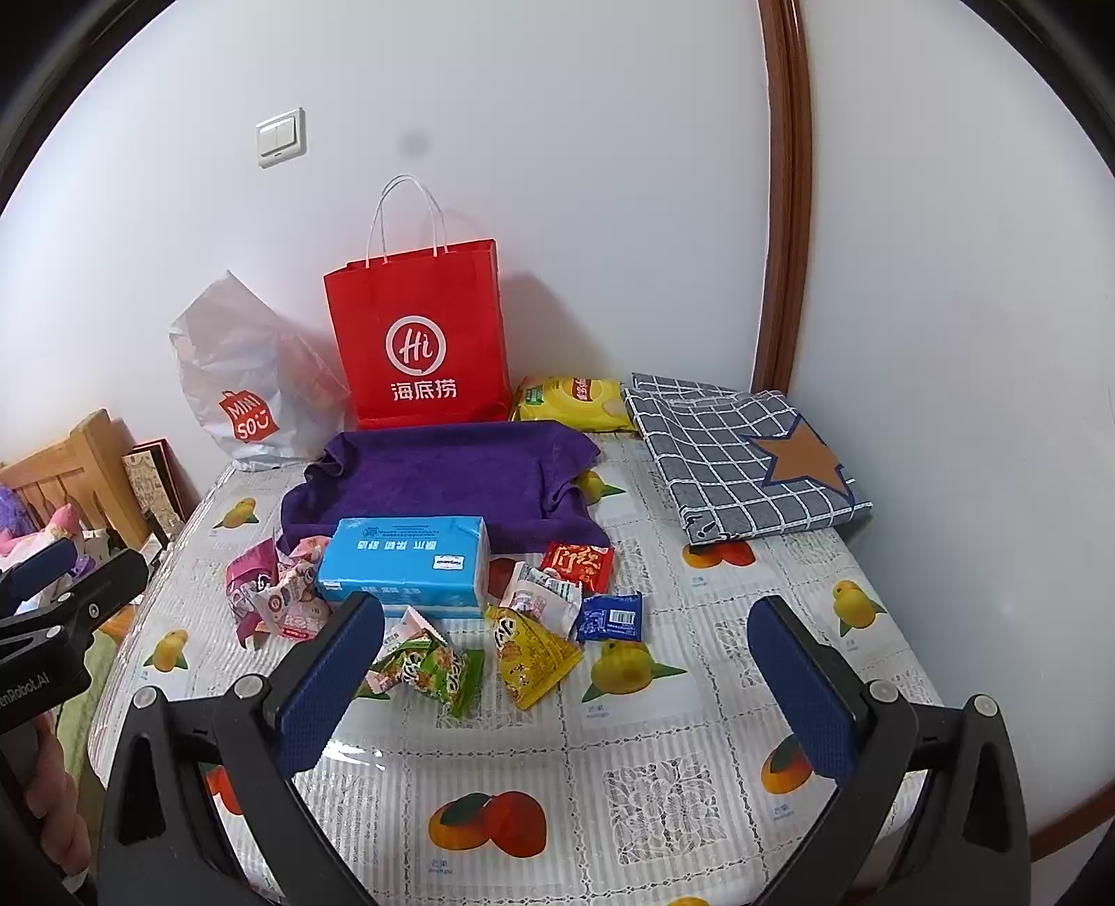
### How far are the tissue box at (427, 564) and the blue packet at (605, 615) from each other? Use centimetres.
15.8

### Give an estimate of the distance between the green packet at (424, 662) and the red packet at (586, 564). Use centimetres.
17.5

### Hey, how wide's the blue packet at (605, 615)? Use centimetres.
5.3

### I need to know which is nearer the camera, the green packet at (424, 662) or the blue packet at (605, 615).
green packet

